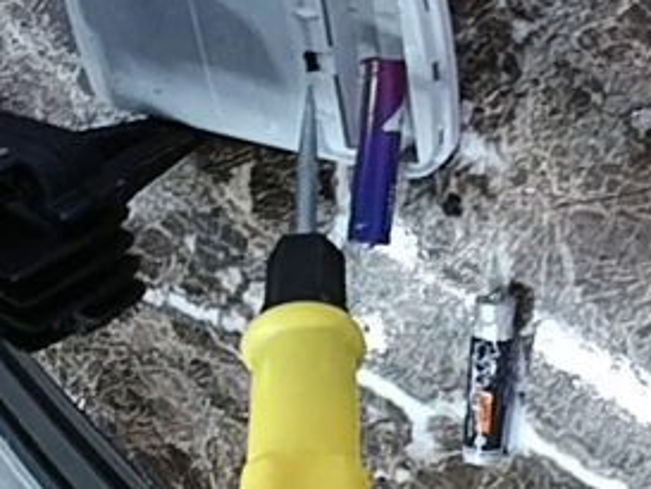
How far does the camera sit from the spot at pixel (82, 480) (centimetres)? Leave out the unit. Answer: 32.5
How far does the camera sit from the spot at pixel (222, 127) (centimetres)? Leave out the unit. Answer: 22.2
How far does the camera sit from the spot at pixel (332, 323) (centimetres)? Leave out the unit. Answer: 11.8
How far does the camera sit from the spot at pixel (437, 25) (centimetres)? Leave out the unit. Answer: 17.2
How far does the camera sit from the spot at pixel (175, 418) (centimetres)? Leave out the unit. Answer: 27.8
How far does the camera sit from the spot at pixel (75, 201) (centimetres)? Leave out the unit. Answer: 12.1
